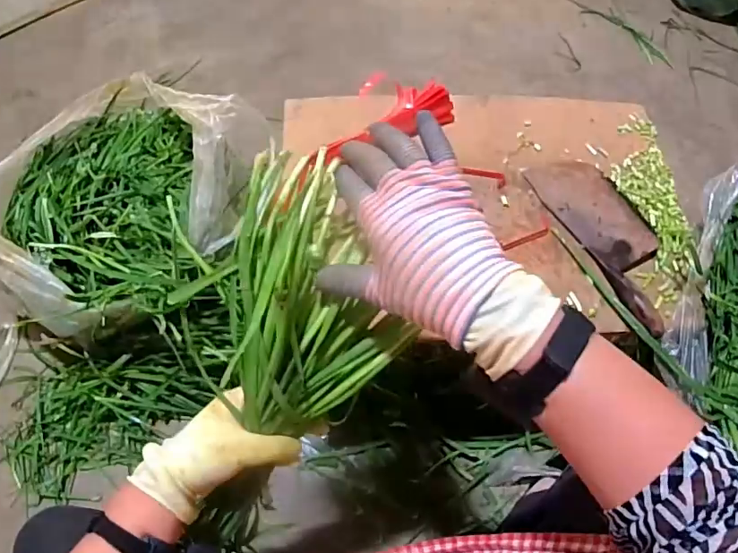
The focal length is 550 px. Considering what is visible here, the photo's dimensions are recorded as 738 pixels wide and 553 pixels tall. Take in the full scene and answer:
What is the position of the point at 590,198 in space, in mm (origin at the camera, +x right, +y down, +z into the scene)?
(315, -113, 734)

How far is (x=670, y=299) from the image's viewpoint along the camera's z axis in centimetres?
68.0

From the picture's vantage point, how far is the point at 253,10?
1423mm

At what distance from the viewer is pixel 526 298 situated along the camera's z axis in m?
0.338

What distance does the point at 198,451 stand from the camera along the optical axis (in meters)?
0.427

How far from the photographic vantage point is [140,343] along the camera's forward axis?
871 mm

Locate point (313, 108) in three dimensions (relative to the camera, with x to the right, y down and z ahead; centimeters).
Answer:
(-8.0, -25.4, 80.2)

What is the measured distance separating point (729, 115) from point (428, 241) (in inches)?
59.05

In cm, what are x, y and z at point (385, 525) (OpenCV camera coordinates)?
(3.3, 41.6, 85.7)

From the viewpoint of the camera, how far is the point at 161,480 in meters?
0.414

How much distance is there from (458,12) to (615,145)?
0.835 m

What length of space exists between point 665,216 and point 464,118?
33.8cm

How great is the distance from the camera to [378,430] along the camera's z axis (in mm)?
911

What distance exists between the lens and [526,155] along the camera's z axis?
779 mm

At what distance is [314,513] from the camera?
86.1 cm
